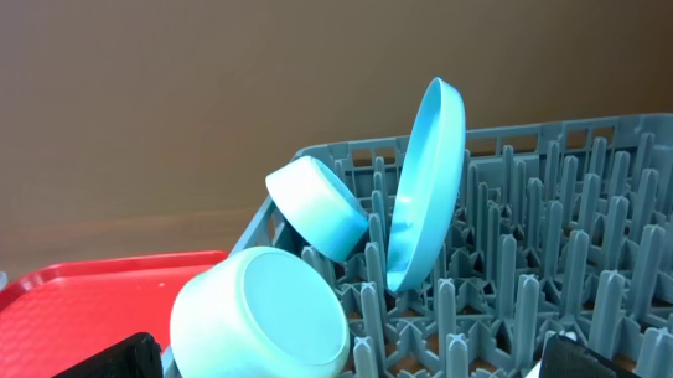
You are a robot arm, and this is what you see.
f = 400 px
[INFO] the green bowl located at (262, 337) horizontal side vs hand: Left.
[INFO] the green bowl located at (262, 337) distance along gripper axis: 0.096 metres.
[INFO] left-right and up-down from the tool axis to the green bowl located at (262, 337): Left: 0.048 metres, down: 0.084 metres.
